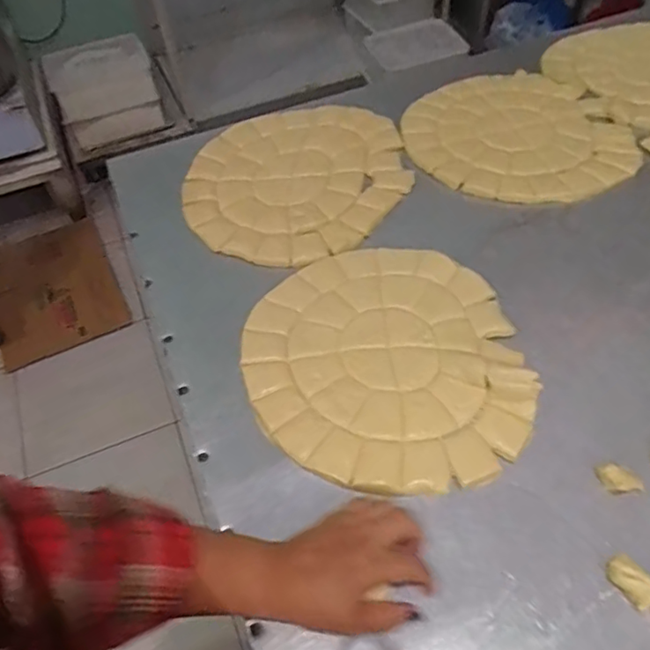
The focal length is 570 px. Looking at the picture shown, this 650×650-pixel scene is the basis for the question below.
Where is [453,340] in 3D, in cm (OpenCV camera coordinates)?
(13.7, 1.7, 60.6)

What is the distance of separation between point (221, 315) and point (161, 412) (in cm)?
103.9

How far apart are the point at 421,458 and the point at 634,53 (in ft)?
2.903

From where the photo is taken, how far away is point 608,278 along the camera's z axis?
661 mm

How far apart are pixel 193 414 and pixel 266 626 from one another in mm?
217

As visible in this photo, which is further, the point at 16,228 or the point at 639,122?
the point at 16,228

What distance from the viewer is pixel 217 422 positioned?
1.896 feet

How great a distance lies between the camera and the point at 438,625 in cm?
45.4

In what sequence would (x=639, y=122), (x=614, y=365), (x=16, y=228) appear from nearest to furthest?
(x=614, y=365) → (x=639, y=122) → (x=16, y=228)

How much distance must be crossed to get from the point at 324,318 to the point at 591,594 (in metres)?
0.362

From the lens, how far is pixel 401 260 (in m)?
0.697

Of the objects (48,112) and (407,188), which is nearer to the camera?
(407,188)

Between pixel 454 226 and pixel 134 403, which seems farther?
pixel 134 403

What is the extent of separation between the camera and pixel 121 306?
1.838 meters

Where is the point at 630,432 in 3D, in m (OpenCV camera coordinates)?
(0.297, 0.104, 0.551)

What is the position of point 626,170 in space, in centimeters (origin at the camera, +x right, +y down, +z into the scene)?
(42.0, -21.5, 78.7)

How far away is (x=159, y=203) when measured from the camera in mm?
833

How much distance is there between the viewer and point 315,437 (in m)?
0.550

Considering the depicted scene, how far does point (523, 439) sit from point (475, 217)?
32.3 centimetres

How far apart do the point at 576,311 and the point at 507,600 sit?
12.73 inches

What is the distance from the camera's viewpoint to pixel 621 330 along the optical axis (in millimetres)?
615

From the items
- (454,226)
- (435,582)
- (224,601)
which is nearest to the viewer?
(224,601)

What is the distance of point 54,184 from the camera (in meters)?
2.084
